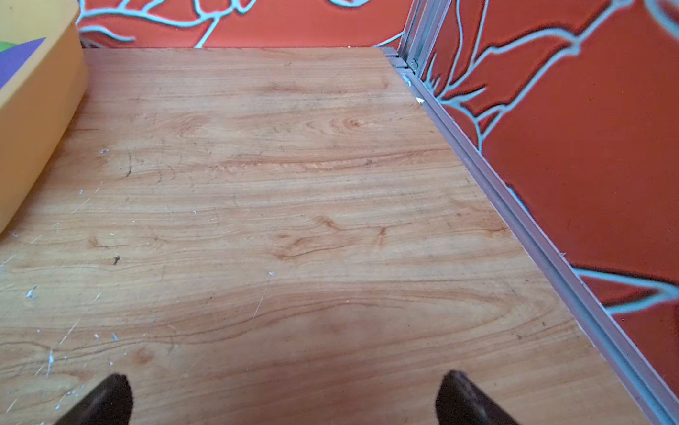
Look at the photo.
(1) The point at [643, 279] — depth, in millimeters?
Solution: 266 millimeters, roughly.
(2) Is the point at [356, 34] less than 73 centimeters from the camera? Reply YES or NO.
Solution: YES
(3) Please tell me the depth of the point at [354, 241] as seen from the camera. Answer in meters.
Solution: Estimated at 0.237 meters.
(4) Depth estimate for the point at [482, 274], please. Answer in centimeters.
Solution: Roughly 24.5 centimeters from the viewpoint.
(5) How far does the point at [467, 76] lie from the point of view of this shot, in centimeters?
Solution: About 40.2 centimeters from the camera.
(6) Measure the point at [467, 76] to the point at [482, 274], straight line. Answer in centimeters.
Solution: Estimated: 24.9 centimeters.
